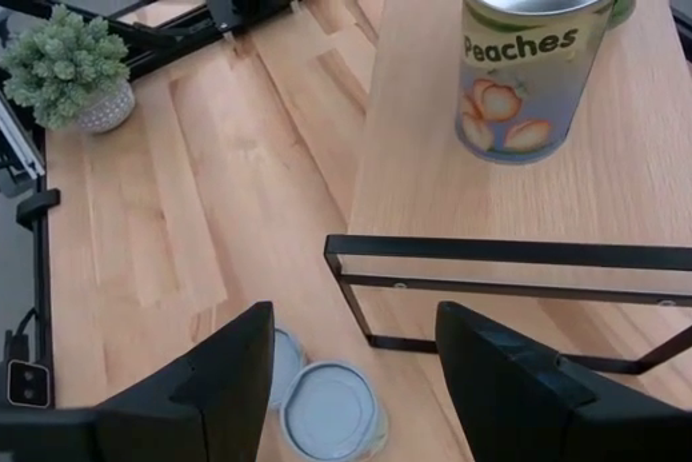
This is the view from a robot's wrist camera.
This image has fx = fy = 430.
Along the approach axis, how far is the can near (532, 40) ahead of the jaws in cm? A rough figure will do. Roughly 11 centimeters
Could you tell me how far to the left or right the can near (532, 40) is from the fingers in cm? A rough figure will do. 8 centimeters right
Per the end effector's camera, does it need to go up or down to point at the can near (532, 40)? Up
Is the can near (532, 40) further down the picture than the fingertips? No
